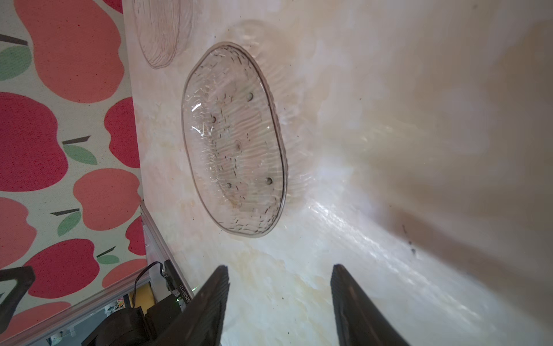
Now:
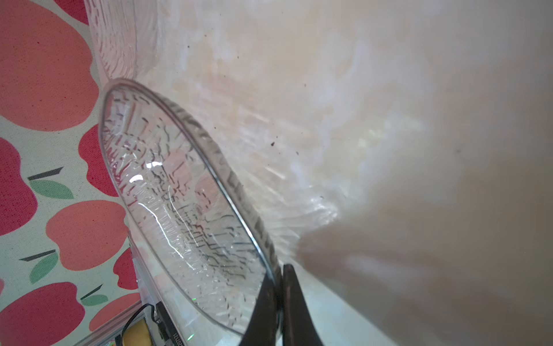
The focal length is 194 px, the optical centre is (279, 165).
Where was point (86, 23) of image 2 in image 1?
[120, 11]
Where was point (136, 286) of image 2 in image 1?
[144, 252]
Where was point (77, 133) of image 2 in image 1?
[104, 107]
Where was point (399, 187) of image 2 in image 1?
[336, 122]
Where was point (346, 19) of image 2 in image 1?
[313, 26]
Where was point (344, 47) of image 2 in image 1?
[311, 42]
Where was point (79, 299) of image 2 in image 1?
[96, 257]
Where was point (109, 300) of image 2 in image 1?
[120, 261]
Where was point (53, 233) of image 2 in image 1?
[78, 194]
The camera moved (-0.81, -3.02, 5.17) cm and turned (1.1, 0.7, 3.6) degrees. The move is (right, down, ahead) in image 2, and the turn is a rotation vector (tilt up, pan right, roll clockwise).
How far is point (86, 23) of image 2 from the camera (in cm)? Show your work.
In image 1: (120, 11)
Lens distortion: small, but non-square pixels can throw off triangulation
Estimated depth: about 33.9 cm
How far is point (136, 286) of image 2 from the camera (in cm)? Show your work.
In image 1: (144, 252)
Lens distortion: small, but non-square pixels can throw off triangulation
Estimated depth: about 61.7 cm
